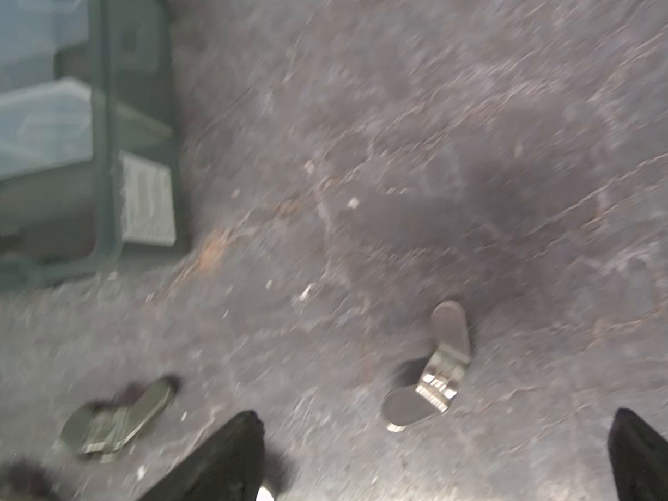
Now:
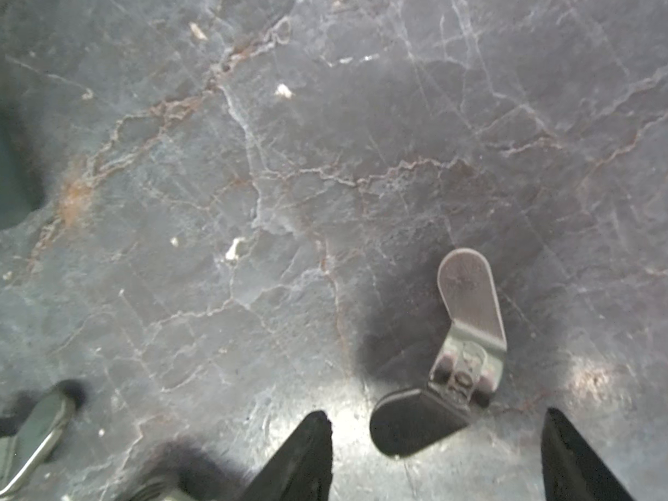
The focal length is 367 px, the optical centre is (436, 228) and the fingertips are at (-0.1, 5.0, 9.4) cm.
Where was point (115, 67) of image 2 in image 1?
[256, 180]
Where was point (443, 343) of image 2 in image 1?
[430, 358]
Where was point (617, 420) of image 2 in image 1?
[538, 424]
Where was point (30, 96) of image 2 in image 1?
[199, 190]
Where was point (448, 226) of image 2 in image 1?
[440, 289]
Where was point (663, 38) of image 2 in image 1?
[560, 198]
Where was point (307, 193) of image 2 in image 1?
[358, 262]
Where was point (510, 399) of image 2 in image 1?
[471, 405]
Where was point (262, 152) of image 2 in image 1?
[334, 236]
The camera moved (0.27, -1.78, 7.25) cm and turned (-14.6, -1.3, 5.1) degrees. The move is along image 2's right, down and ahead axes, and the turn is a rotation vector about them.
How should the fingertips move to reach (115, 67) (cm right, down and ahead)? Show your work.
Same point in image 1: (256, 180)
Lens distortion: small
With the camera's turn undone = (256, 180) rotated by (14.6, 1.3, -5.1) degrees = (247, 98)
Disparity in x = 247 - 115 = 132 px
Pixels from centre = 247 - 436 = -189 px
Depth = (focal length * move right - pixels from centre * move ahead) / disparity = (367 * 0.27 - (-189) * 7.25) / 132 = (99.09 - (-1370.25)) / 132 = 1469.34 / 132 = 11.1 cm
Right of the camera: about -9.8 cm
Down from the camera: about -4.6 cm
From the fingertips = (right, down, depth) - fingertips = (-9.8, -4.6, 11.1) - (-0.1, 5.0, 9.4) = (-9.7, -9.6, 1.7) cm
Is that point where the fingertips would close? no
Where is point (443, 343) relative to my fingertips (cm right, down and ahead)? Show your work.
Same point in image 1: (430, 358)
Lens distortion: small, but non-square pixels can throw off triangulation
Estimated depth: about 10.6 cm
Right of the camera: about 0.2 cm
Down from the camera: about 3.1 cm
From the fingertips = (right, down, depth) - fingertips = (0.2, 3.1, 10.6) - (-0.1, 5.0, 9.4) = (0.3, -1.9, 1.2) cm
Is that point where the fingertips would close? no
